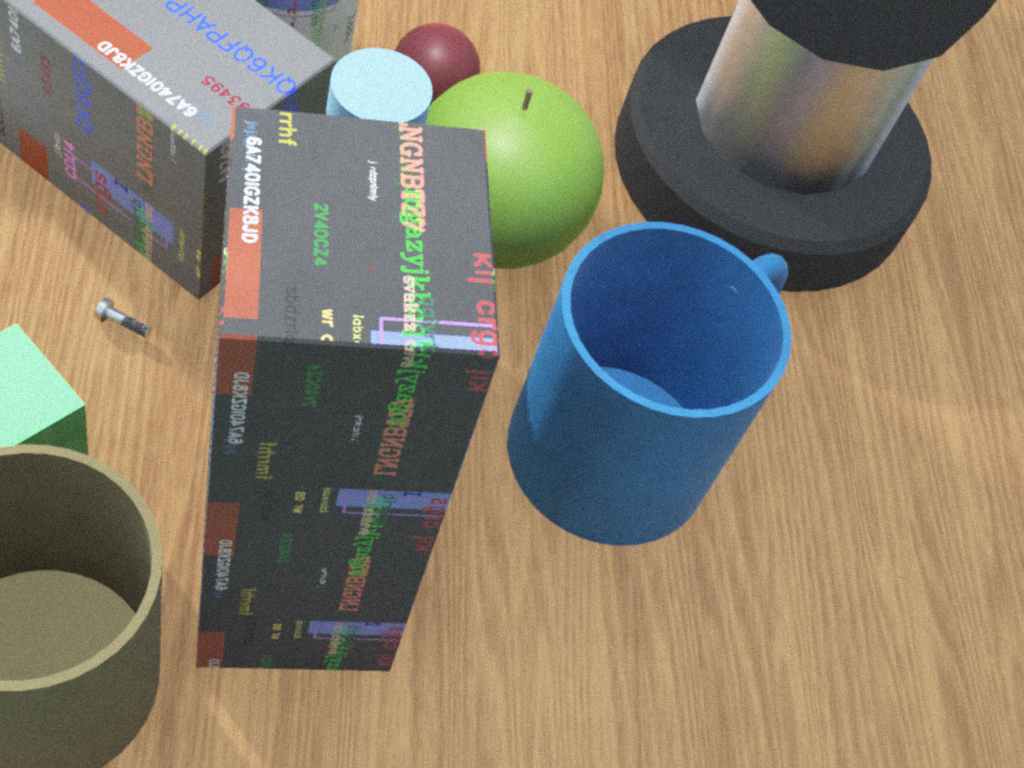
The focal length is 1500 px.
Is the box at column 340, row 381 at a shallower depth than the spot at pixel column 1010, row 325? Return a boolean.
True

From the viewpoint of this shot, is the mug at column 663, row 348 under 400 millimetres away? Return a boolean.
False

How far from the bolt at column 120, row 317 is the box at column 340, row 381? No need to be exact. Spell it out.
Two hundred thirty-seven millimetres

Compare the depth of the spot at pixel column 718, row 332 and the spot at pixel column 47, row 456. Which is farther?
The spot at pixel column 718, row 332

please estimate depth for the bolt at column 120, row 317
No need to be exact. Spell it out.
Five hundred seventy-nine millimetres

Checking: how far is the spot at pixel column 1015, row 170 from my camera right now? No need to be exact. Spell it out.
Seven hundred thirty-seven millimetres

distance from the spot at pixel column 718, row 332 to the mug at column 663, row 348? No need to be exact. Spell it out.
Thirty-three millimetres

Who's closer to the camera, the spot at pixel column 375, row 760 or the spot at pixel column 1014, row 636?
The spot at pixel column 375, row 760

